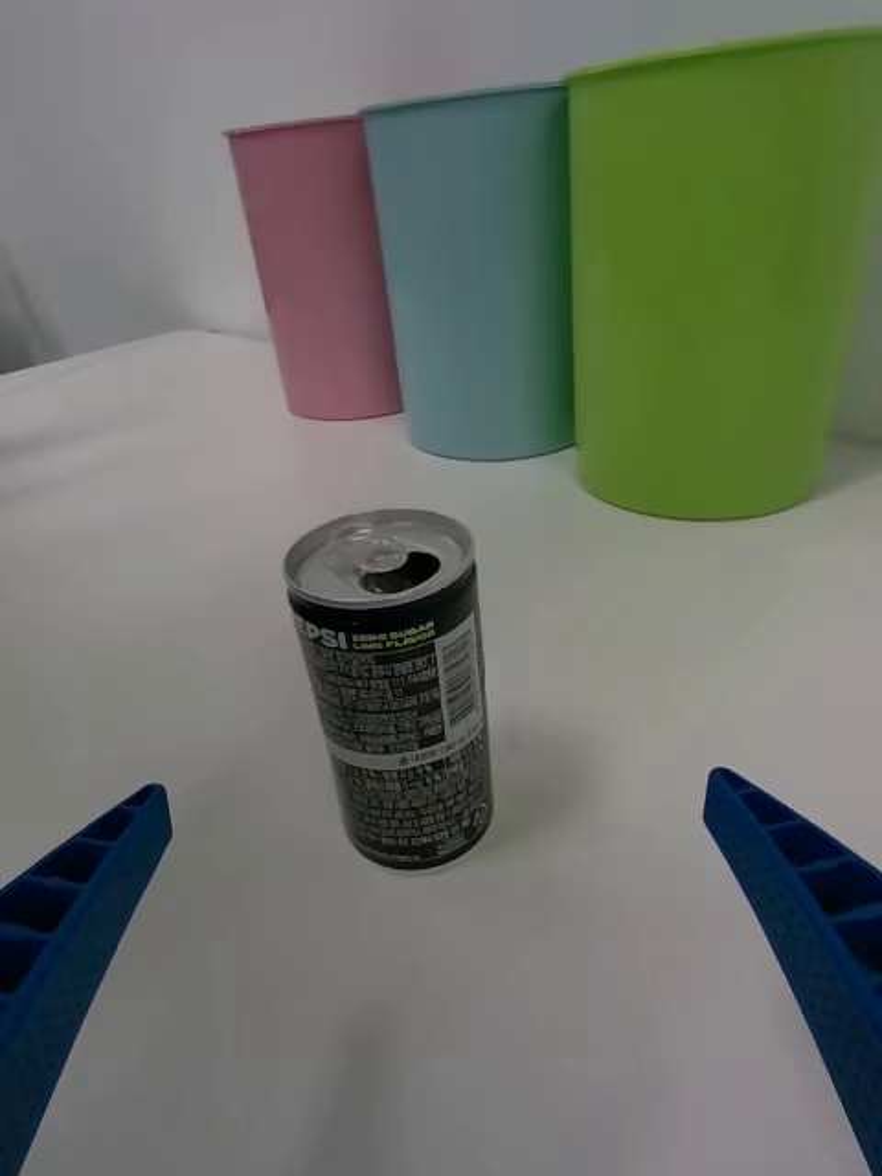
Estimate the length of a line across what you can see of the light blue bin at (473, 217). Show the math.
Real span: about 22.0 cm
Opposite edges: (463, 94), (507, 459)
Span in pixels = sqrt((507 - 463)^2 + (459 - 94)^2) = 368 px
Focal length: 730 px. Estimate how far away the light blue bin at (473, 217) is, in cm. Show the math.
Distance = focal length * real span / span in pixels = 730 * 22.0 / 368 = 43.6 cm
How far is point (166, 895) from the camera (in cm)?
23.1
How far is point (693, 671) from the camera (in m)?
0.30
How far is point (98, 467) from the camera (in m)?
0.59
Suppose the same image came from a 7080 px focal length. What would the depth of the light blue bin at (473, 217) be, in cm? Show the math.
Distance = focal length * real span / span in pixels = 7080 * 22.0 / 368 = 423.3 cm
